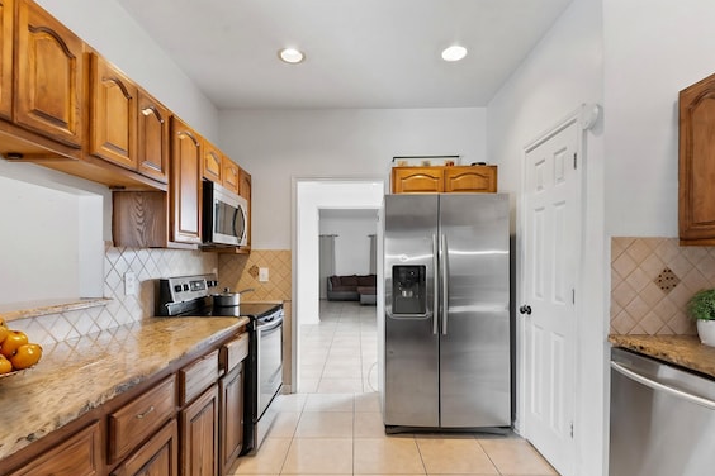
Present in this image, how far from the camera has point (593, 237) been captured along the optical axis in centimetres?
186

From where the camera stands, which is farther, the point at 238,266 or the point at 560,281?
the point at 238,266

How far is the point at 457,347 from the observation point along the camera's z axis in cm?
264

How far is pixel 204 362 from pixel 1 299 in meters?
0.81

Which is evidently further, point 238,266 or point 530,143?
point 238,266

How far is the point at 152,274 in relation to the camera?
2367 mm

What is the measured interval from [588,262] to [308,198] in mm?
5489

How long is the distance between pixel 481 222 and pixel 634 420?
1.43 meters

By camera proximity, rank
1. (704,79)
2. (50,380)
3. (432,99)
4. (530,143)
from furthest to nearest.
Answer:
(432,99) → (530,143) → (704,79) → (50,380)

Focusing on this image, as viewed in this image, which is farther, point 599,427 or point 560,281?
point 560,281

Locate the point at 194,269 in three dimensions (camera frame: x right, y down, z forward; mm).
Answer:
(-1342, 258, 2981)

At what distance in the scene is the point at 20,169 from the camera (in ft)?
4.83

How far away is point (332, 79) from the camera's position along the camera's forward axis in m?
2.94

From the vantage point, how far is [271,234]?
11.6 feet

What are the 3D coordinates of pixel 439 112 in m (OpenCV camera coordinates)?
(0.77, -1.19, 3.51)

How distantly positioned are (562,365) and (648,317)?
534mm

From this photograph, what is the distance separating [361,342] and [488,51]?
4083 mm

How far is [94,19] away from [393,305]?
95.0 inches

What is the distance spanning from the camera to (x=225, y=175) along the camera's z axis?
2.81 m

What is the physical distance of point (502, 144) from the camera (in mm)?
3069

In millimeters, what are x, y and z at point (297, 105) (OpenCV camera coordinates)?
(-565, -1232, 3437)

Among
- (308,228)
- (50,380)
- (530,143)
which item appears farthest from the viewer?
(308,228)

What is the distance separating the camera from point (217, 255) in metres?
3.50
